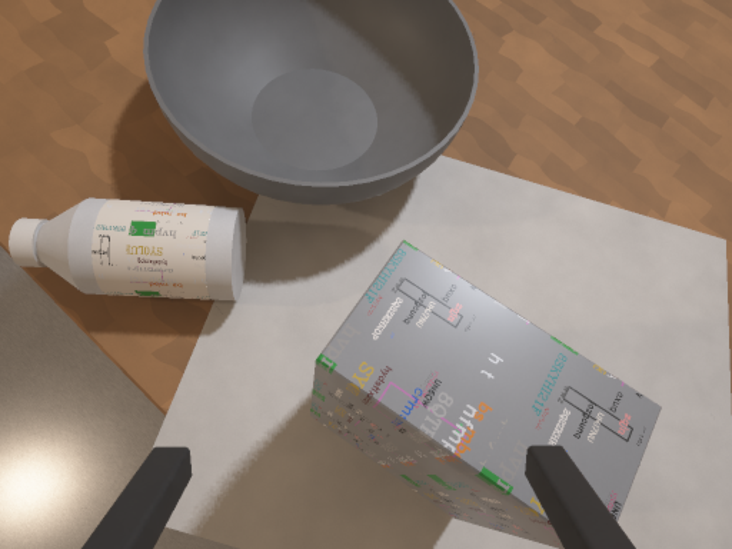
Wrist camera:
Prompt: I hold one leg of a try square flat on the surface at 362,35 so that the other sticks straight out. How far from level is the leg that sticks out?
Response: 53°.

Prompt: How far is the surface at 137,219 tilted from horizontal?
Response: 12°.

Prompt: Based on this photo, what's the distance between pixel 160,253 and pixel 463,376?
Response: 199 millimetres.

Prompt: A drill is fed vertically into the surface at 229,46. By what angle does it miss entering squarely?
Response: 39°.

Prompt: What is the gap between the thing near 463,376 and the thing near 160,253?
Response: 79 millimetres.

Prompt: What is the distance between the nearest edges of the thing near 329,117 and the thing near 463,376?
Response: 80 millimetres.

